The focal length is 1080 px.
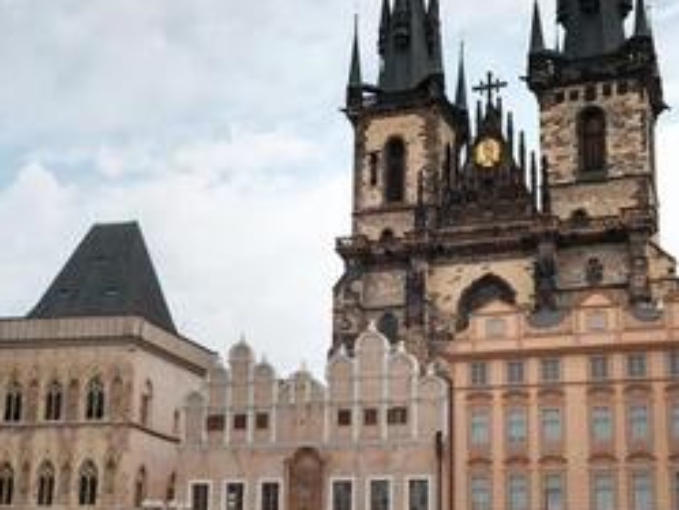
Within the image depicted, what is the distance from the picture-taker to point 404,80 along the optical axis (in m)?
75.1

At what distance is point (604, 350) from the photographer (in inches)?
1738

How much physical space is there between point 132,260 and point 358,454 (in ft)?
61.8

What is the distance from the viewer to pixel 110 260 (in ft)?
190

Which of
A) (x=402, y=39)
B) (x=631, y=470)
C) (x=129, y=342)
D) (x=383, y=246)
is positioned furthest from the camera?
(x=402, y=39)

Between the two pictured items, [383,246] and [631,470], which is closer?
[631,470]

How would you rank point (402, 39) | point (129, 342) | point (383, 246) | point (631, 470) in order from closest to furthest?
point (631, 470), point (129, 342), point (383, 246), point (402, 39)

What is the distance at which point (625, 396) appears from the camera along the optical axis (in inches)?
1711

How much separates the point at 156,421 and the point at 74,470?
15.5ft

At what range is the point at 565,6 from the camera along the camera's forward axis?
7450 centimetres

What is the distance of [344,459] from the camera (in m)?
45.8

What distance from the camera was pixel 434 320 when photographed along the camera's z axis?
60540 millimetres

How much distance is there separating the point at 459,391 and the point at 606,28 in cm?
3485

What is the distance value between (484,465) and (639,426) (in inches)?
257

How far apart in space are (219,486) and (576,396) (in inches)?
630

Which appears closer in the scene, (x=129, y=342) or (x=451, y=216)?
(x=129, y=342)

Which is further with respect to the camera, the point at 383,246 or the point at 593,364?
the point at 383,246

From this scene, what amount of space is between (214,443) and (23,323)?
1233cm

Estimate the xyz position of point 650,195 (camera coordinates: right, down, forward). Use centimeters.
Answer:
(1831, -347, 6336)

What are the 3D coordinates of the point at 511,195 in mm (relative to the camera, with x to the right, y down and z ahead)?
(10284, -3512, 64537)

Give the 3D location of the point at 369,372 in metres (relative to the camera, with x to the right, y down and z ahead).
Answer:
(1.34, 5.14, 46.84)

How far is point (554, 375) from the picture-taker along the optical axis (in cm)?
4462

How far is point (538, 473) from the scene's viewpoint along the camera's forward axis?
43572mm
